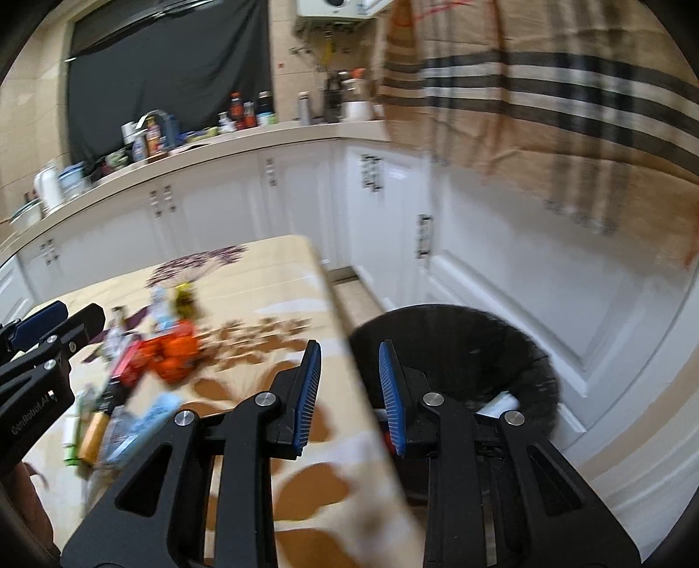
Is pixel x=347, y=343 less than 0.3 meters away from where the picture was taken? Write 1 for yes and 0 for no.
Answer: 1
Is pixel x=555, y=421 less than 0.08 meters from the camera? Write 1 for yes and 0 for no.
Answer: 0
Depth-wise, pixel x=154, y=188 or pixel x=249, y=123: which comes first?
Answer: pixel x=154, y=188
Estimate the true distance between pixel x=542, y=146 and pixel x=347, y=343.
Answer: 0.33 meters
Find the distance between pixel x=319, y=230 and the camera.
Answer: 1.21 meters
